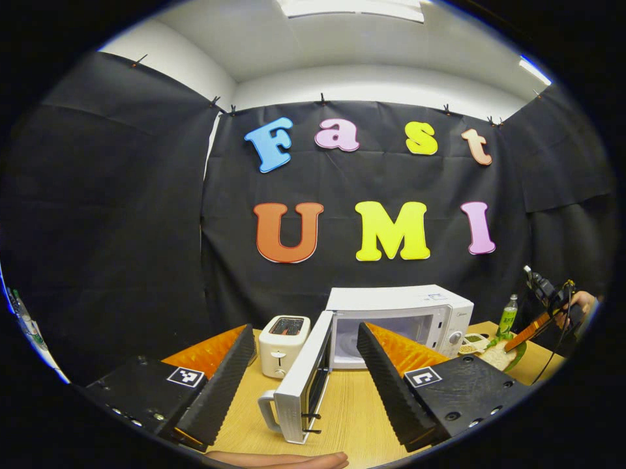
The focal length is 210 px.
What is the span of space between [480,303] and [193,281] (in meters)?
1.364

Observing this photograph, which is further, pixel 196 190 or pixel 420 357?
pixel 196 190

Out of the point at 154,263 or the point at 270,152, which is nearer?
the point at 154,263

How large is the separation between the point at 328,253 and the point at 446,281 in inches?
21.91

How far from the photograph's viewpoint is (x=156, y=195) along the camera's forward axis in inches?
25.46

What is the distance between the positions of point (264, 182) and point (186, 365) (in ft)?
3.129

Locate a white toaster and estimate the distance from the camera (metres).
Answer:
[284, 339], 0.447 metres

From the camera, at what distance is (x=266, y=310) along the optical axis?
850 mm

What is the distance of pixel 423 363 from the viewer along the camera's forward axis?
76 mm

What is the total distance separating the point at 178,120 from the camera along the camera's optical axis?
0.690 meters

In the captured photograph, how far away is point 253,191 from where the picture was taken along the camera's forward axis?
3.073 feet

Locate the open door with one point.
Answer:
[304,384]

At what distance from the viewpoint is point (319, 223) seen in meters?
0.896

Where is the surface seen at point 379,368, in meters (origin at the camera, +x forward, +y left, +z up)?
(0.088, -0.037, -0.083)

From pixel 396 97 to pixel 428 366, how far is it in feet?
4.724

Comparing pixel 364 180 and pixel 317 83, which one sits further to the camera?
pixel 317 83

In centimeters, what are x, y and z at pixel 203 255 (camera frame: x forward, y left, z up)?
(86.1, 50.5, -10.9)

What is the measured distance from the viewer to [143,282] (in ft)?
1.887

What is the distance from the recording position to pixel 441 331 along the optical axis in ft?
1.378

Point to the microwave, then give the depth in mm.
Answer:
(402, 306), 458 mm
